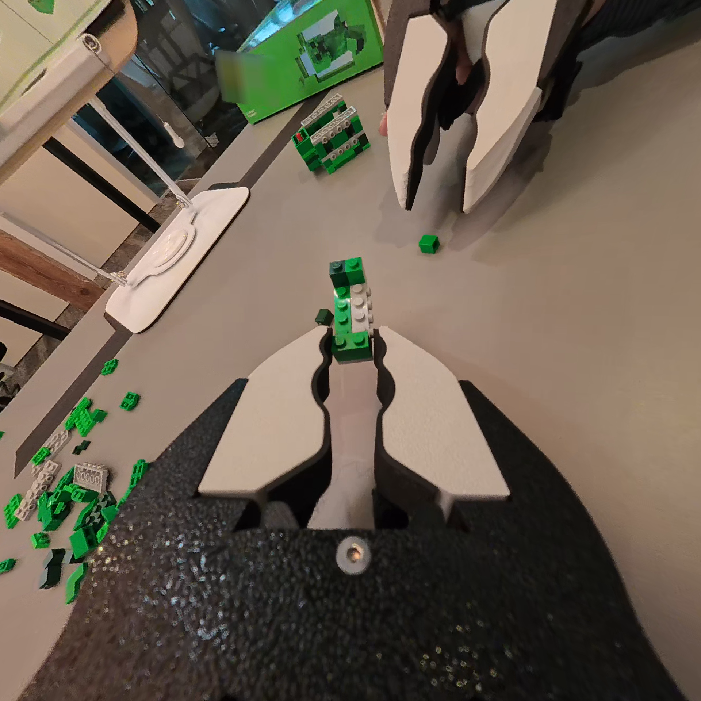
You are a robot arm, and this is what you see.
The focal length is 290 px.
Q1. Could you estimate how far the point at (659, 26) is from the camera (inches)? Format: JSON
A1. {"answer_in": 7.5}

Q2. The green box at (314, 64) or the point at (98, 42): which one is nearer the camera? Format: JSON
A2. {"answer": "point at (98, 42)"}

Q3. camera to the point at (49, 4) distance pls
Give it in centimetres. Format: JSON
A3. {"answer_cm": 25.2}

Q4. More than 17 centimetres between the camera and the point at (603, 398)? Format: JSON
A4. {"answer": false}

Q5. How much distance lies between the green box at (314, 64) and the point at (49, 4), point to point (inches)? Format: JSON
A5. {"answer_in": 10.5}

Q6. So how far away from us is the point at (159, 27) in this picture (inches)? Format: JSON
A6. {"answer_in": 98.5}

